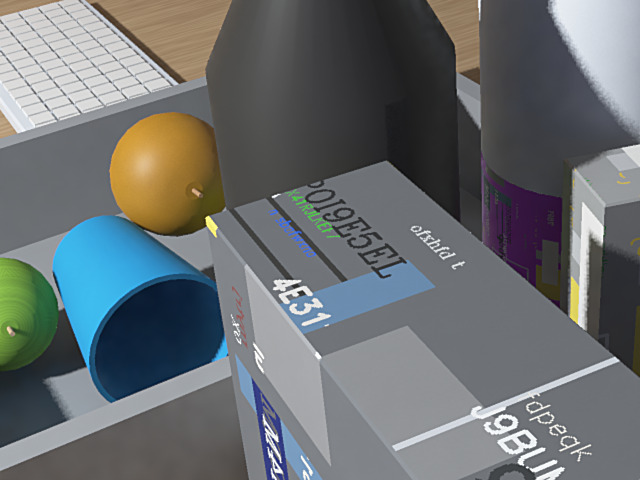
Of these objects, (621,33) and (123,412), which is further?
(123,412)

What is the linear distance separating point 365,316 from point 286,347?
2.5 centimetres

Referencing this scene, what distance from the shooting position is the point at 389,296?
308 millimetres

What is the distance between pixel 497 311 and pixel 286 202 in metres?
0.084

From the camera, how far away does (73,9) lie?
108.6 cm

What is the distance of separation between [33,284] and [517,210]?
0.274m

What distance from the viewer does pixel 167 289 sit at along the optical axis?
0.660 m

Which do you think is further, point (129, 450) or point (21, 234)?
point (21, 234)

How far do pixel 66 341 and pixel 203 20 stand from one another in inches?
19.06

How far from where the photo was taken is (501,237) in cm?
50.1

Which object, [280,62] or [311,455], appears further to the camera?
[280,62]

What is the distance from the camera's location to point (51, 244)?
0.765m

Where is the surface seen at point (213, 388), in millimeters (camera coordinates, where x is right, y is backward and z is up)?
(-47, -517, -65)

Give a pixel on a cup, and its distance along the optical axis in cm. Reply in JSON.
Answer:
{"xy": [148, 320], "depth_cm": 66.1}

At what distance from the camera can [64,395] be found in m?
0.633

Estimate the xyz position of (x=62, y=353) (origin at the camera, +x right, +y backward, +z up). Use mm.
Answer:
(-146, -664, -64)

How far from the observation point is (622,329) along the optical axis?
0.438 meters

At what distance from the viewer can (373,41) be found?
0.376m
